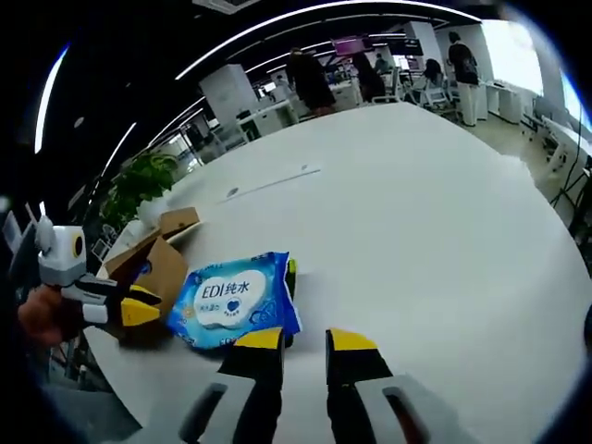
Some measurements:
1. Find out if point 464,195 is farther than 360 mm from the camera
no
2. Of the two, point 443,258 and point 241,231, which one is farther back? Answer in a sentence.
As for point 443,258 and point 241,231, the farther away is point 241,231.
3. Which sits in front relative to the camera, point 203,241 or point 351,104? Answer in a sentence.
Looking at point 203,241 and point 351,104, what sits nearer the lens is point 203,241.
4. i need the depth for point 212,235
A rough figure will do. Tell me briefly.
Point 212,235 sits 390 mm from the camera.
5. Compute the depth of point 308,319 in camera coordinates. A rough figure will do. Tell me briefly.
The depth of point 308,319 is 192 mm.
